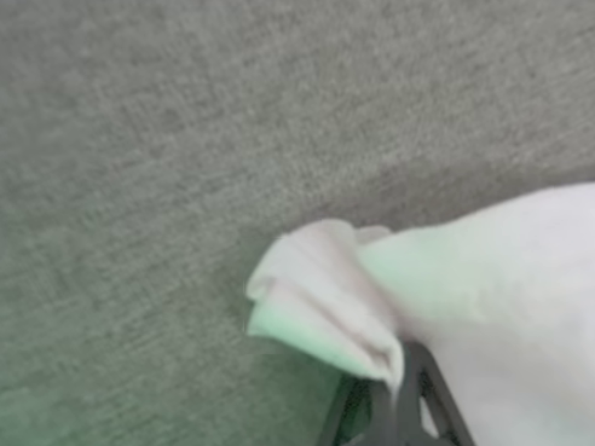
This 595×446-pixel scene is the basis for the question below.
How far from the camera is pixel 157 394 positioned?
0.347ft

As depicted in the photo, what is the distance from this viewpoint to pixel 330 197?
116 mm

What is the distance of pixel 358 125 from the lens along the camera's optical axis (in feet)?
0.390

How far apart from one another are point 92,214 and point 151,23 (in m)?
0.036

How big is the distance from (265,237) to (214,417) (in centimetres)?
3.3

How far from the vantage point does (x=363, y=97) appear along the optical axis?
0.120 meters

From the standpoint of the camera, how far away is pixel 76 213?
0.353 ft

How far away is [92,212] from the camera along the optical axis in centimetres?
10.8

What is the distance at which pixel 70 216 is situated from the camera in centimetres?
10.7

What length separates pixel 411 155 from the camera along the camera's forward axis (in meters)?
0.120

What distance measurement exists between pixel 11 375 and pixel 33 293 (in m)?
0.013

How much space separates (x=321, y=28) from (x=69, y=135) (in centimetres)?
5.0

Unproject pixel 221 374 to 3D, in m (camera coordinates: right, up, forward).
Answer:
(-0.013, -0.027, 0.108)

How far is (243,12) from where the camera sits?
11.8 centimetres

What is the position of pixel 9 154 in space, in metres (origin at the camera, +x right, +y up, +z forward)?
(-0.046, 0.011, 0.107)

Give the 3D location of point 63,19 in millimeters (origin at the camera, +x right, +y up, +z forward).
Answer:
(-39, 34, 112)
